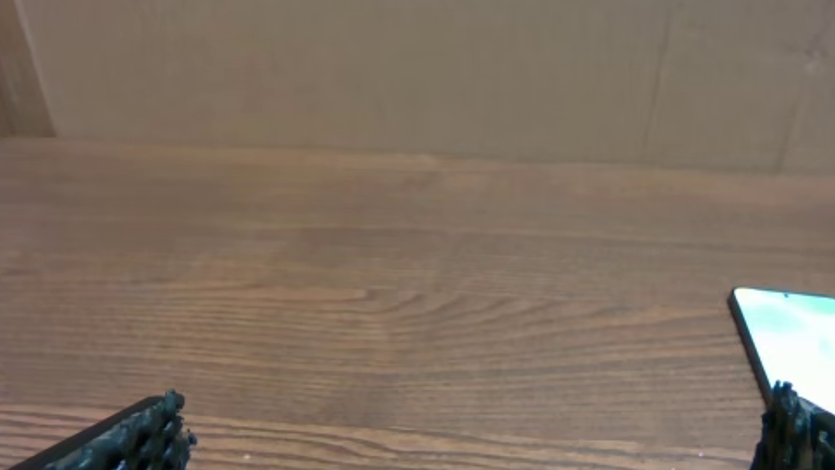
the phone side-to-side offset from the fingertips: right 8.8 inches
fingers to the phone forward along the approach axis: 8.5 inches
